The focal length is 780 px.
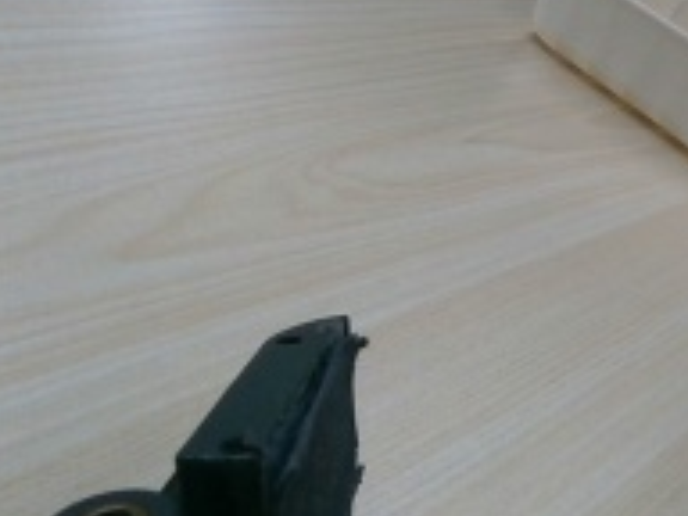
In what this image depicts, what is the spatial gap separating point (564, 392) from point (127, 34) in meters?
0.22

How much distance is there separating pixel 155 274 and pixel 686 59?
0.876ft

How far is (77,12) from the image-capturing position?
0.34 metres

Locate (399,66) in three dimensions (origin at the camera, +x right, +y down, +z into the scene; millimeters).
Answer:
(27, -90, 376)

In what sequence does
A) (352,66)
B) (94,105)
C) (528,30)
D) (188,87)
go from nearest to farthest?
(94,105), (188,87), (352,66), (528,30)

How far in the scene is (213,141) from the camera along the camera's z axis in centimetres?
29.0

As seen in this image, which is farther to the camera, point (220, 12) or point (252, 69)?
point (220, 12)

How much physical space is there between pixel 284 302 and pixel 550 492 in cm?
9.4

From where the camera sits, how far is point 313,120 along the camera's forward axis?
31.8 centimetres

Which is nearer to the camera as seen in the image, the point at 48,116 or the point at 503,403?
the point at 503,403

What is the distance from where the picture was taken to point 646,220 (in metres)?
0.32

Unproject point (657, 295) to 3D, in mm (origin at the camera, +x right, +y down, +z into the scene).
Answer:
(118, 14, 280)

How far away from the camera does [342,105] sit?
0.33 m

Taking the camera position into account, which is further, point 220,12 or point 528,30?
point 528,30

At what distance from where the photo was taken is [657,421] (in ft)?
0.75

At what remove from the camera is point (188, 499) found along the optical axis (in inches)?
2.78

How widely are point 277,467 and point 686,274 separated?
267mm

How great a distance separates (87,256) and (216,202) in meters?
0.05

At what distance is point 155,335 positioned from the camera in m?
0.21

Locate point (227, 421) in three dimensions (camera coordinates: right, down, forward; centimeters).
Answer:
(-1.1, 1.5, 7.6)

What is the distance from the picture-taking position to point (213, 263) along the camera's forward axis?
0.789 feet

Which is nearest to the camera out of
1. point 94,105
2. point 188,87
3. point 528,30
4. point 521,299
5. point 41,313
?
point 41,313

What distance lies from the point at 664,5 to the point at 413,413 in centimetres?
32.3
